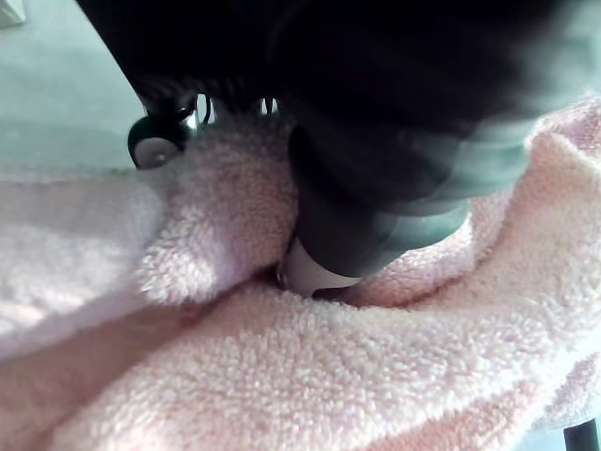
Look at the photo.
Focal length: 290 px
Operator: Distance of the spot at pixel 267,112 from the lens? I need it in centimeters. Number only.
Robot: 8.6
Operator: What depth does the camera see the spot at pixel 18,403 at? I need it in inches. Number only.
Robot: 3.8
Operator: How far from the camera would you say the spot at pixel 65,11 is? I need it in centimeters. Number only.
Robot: 15.0
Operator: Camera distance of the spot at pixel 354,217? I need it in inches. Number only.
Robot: 2.6
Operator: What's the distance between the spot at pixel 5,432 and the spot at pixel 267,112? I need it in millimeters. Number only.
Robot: 138
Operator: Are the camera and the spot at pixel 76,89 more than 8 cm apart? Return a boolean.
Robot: True
